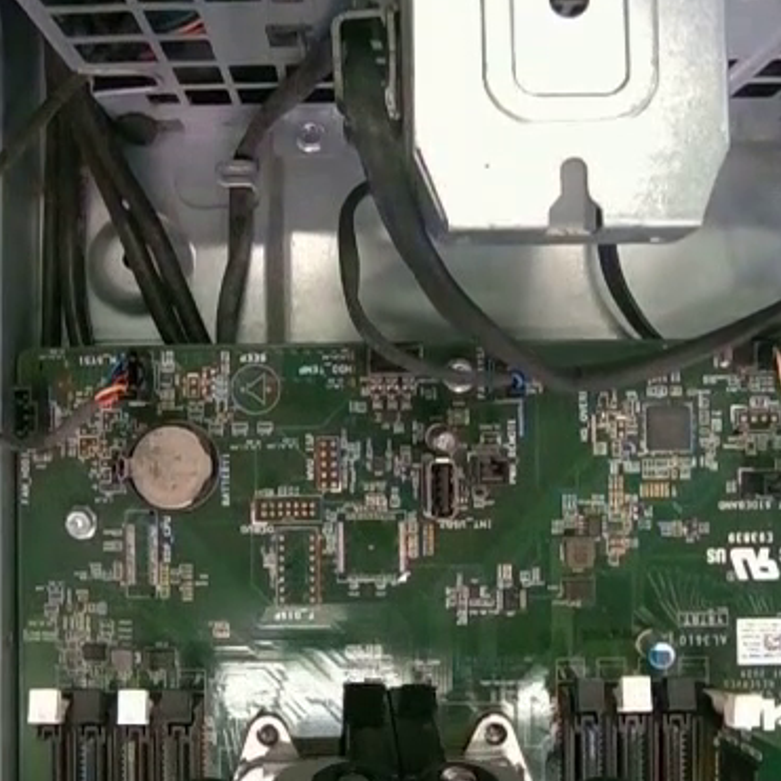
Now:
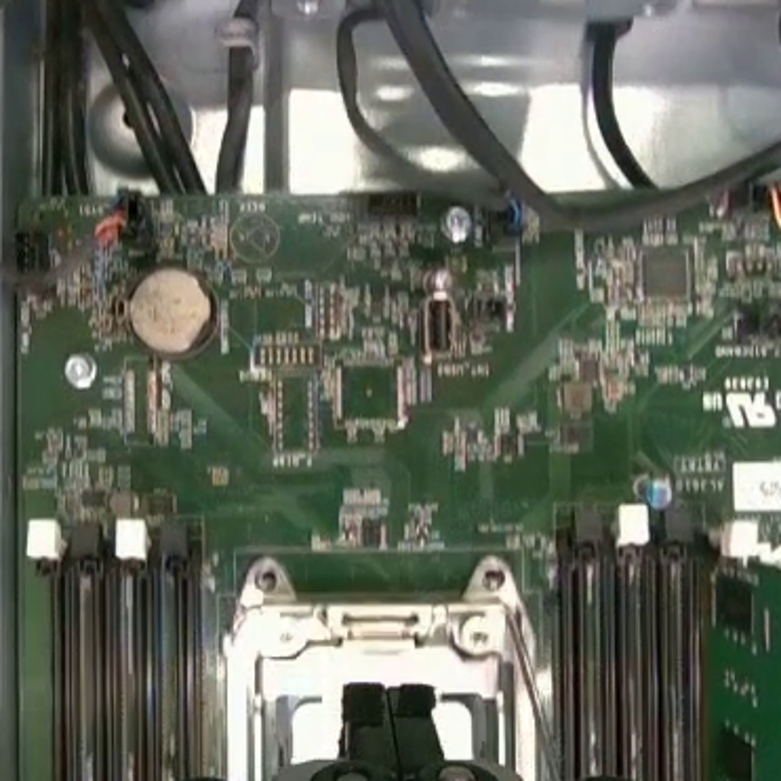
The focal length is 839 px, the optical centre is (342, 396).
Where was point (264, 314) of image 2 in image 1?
[265, 467]
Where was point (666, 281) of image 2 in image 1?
[669, 433]
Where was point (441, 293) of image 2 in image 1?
[443, 457]
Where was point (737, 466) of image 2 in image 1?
[741, 620]
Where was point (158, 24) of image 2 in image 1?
[158, 160]
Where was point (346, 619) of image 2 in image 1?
hidden
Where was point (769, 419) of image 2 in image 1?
[773, 573]
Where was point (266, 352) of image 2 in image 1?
[267, 506]
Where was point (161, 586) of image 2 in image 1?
[162, 747]
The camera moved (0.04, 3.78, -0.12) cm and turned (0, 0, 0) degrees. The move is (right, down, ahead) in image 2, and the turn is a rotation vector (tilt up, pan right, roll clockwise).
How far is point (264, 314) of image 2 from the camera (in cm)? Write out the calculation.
Same point in image 1: (265, 467)
Lens distortion: small
Corrected for the turn = (265, 467) rotated by (0, 0, 0) degrees = (265, 467)
Shift in y = 467 - 314 = 153 px
Pixels from centre = 467 - 396 = 71 px
Depth = (focal length * move down - pixels from centre * move ahead) / shift = (839 * 3.78 - 71 * (-0.12)) / 153 = (3171.42 - (-8.52)) / 153 = 3179.94 / 153 = 20.8 cm
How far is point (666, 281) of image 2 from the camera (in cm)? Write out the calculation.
Same point in image 1: (669, 433)
Lens distortion: small
Corrected for the turn = (669, 433) rotated by (0, 0, 0) degrees = (669, 433)
Shift in y = 433 - 281 = 152 px
Pixels from centre = 433 - 396 = 37 px
Depth = (focal length * move down - pixels from centre * move ahead) / shift = (839 * 3.78 - 37 * (-0.12)) / 152 = (3171.42 - (-4.44)) / 152 = 3175.86 / 152 = 20.9 cm
